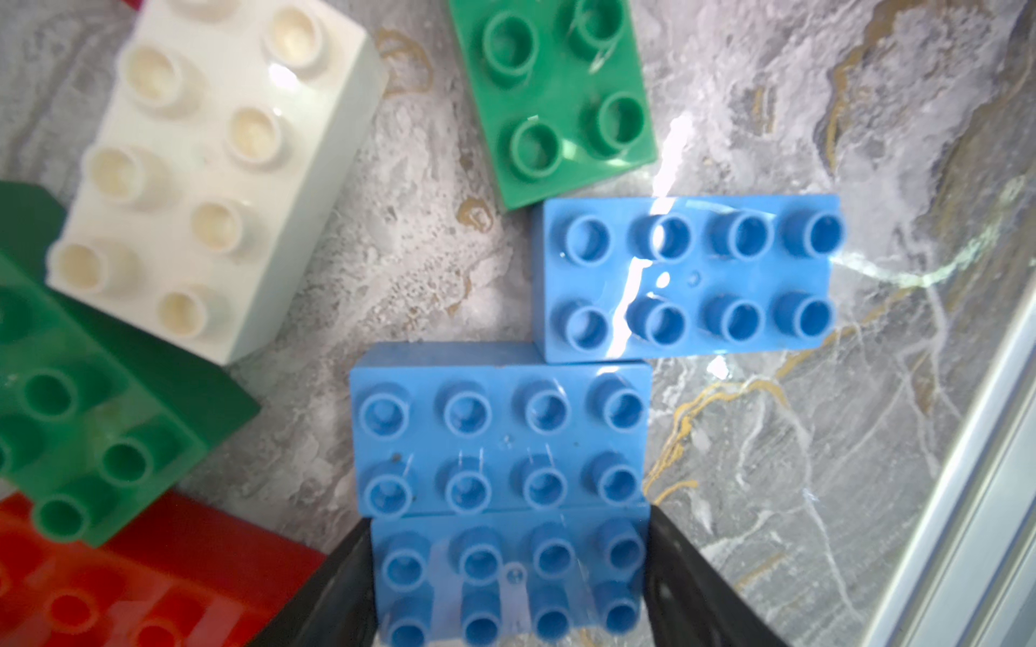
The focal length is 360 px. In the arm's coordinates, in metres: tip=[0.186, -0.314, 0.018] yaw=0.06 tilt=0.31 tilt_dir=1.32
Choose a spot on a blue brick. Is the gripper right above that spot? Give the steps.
Blue brick: at (511, 578)
Where the gripper would land: (514, 523)
Gap right in the picture ≈ -0.002 m
Gap up in the picture ≈ -0.001 m
Picture right, in the arm's axes = (cos(yaw), sin(yaw)) = (cos(0.06), sin(0.06)) = (0.998, 0.060)
Picture up, in the arm's axes = (-sin(yaw), cos(yaw)) = (-0.060, 0.998)
Move = gap right × picture right + gap up × picture up = -0.002 × (0.998, 0.060) + (-0.001) × (-0.060, 0.998) = (-0.002, -0.001) m
Target = tip + move = (0.186, -0.314) + (-0.002, -0.001) = (0.184, -0.315) m
Distance to move = √((-0.002)² + (-0.001)²) = 0.002 m
Lined up (within 0.02 m)? 0.002 < 0.02, so yes
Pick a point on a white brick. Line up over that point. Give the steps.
White brick: at (214, 173)
Where the gripper would land: (514, 523)
Gap right in the picture ≈ -0.053 m
Gap up in the picture ≈ 0.079 m
Picture right, in the arm's axes = (cos(yaw), sin(yaw)) = (cos(0.06), sin(0.06)) = (0.998, 0.060)
Picture up, in the arm's axes = (-sin(yaw), cos(yaw)) = (-0.060, 0.998)
Move = gap right × picture right + gap up × picture up = -0.053 × (0.998, 0.060) + 0.079 × (-0.060, 0.998) = (-0.058, 0.076) m
Target = tip + move = (0.186, -0.314) + (-0.058, 0.076) = (0.128, -0.238) m
Distance to move = √((-0.058)² + 0.076²) = 0.096 m
Lined up before the move (within 0.02 m)? 0.096 ≥ 0.02, so no
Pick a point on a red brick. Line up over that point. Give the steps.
Red brick: at (111, 589)
Where the gripper would land: (514, 523)
Gap right in the picture ≈ -0.085 m
Gap up in the picture ≈ 0.003 m
Picture right, in the arm's axes = (cos(yaw), sin(yaw)) = (cos(0.06), sin(0.06)) = (0.998, 0.060)
Picture up, in the arm's axes = (-sin(yaw), cos(yaw)) = (-0.060, 0.998)
Move = gap right × picture right + gap up × picture up = -0.085 × (0.998, 0.060) + 0.003 × (-0.060, 0.998) = (-0.085, -0.002) m
Target = tip + move = (0.186, -0.314) + (-0.085, -0.002) = (0.101, -0.316) m
Distance to move = √((-0.085)² + (-0.002)²) = 0.085 m
Lined up before the move (within 0.02 m)? 0.085 ≥ 0.02, so no
